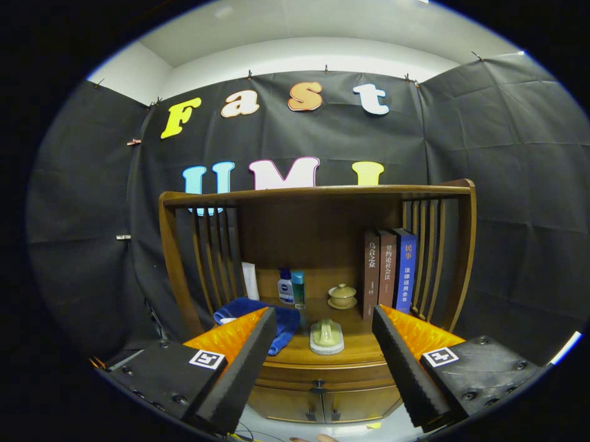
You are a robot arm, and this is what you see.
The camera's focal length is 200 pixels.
[request] How far back from the lens is pixel (477, 226)?
[reply] 0.650 m
[request] Distance between pixel (345, 181) and pixel (477, 226) please
[reply] 0.730 m
[request] How far is pixel (405, 108) away from pixel (210, 114)?
[reply] 1.265 m
[request] From where this photo was taken, how far away is pixel (165, 312)?
[reply] 1.085 m
[request] Which object, pixel (177, 257) or pixel (345, 181), has more distance to the camera?
[reply] pixel (345, 181)
[request] Guess how far pixel (210, 114) is from the lens.
[reply] 1.079 m
